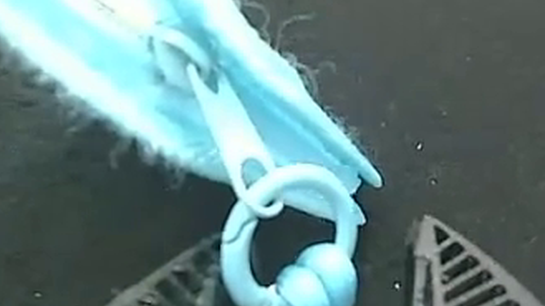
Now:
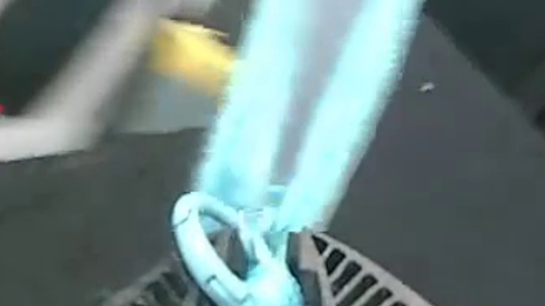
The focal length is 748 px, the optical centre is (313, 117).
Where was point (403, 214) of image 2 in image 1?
[434, 36]
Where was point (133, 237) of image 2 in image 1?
hidden
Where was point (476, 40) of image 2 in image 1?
out of view
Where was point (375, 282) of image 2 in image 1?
on the gripper
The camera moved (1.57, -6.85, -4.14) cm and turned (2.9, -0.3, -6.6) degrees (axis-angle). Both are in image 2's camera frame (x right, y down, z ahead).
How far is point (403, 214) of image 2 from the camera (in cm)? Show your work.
In image 1: (434, 36)
Lens distortion: small
Without the rotation = (434, 36) rotated by (-2.9, 0.3, 6.6) degrees = (444, 89)
Parallax in y = 89 - 214 = -125 px
Pixels from centre = 89 - 117 = -28 px
Depth = (focal length * move down - pixels from centre * move ahead) / parallax = (748 * (-6.85) - (-28) * (-4.14)) / (-125) = (-5123.8 - 115.92) / (-125) = -5239.72 / (-125) = 41.9 cm
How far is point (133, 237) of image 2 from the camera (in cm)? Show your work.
In image 1: hidden, so can't triangulate
Depth by eye ≈ 35.6 cm
